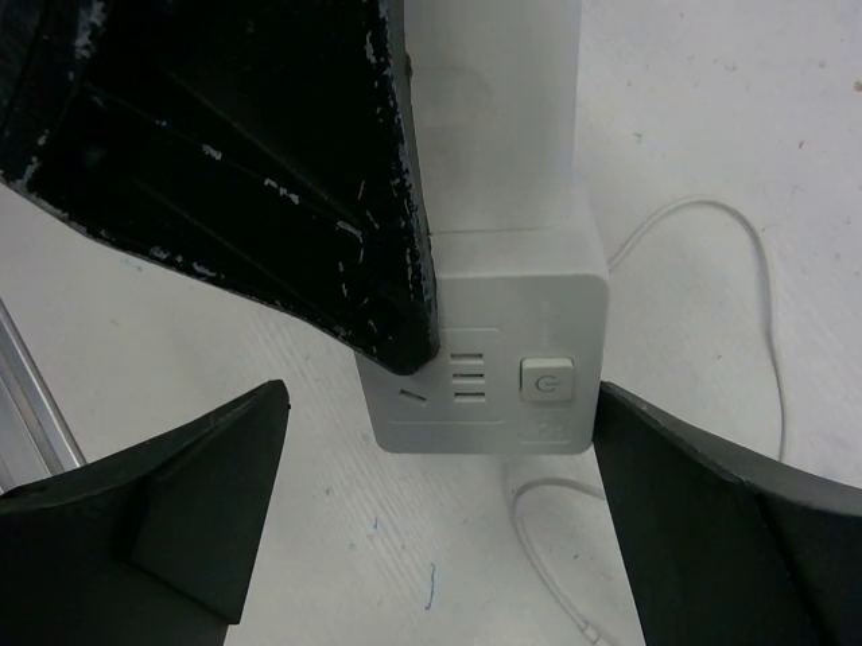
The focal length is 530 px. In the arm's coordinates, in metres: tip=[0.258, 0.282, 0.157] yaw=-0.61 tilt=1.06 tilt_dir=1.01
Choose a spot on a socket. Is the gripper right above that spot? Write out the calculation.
Socket: at (493, 358)
Spot straight below the gripper: (436, 395)
Offset right in the image ≈ 0.015 m
Offset up in the image ≈ 0.006 m
Image right, in the arm's axes = (cos(yaw), sin(yaw)) = (cos(-0.61), sin(-0.61)) = (0.820, -0.573)
Image up, in the arm's axes = (-sin(yaw), cos(yaw)) = (0.573, 0.820)
Move = offset right × image right + offset up × image up = 0.015 × (0.820, -0.573) + 0.006 × (0.573, 0.820) = (0.016, -0.004) m
Target = tip + move = (0.258, 0.282) + (0.016, -0.004) = (0.274, 0.278) m
Distance to move = √(0.016² + (-0.004)²) = 0.016 m
Lined up (within 0.02 m)? 0.016 < 0.02, so yes
